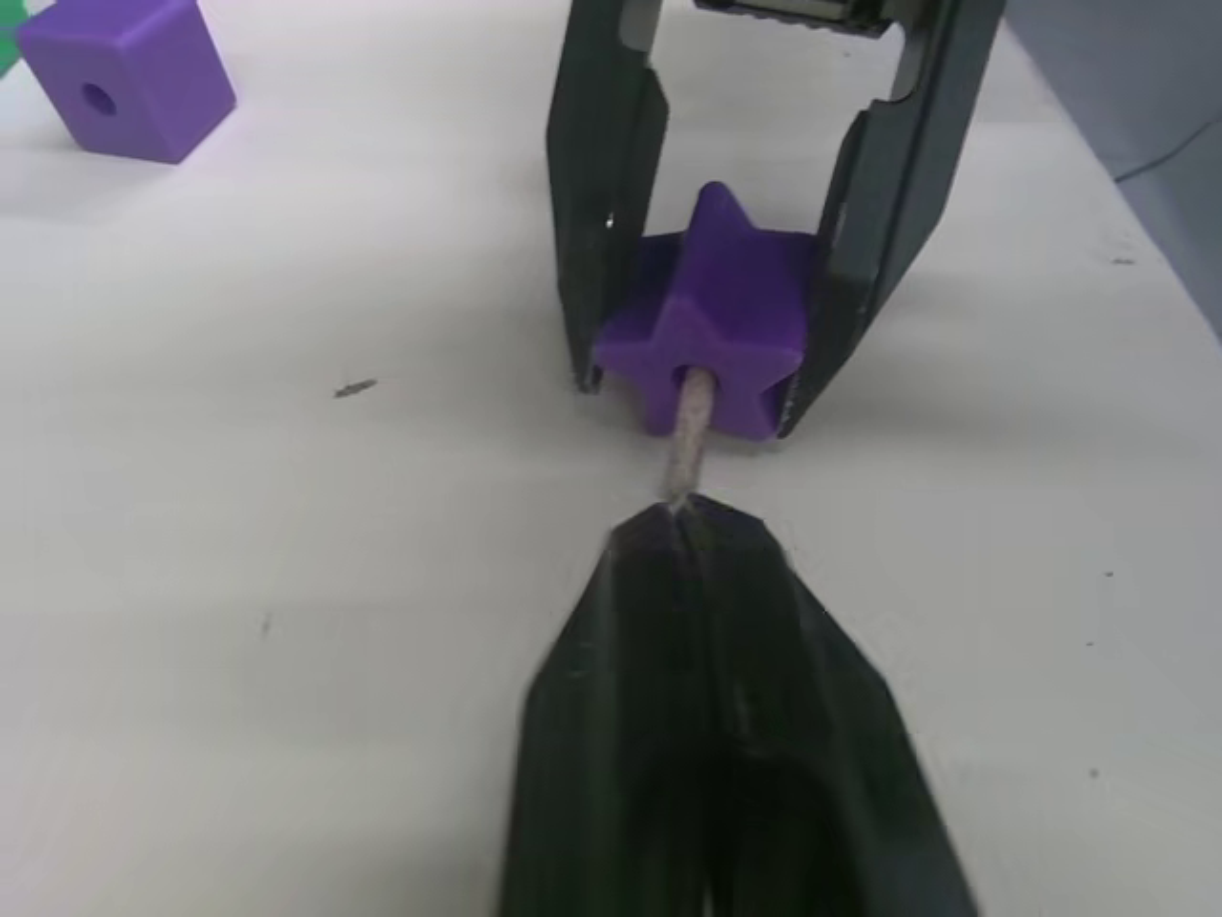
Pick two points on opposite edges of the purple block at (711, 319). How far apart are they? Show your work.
Real size: about 2.8 cm
Opposite edges: (636, 284), (802, 362)
Size in pixels = sqrt((802 - 636)^2 + (362 - 284)^2) = 183 px
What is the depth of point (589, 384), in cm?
12.6
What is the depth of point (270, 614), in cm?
11.2
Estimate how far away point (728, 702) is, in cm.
6.2
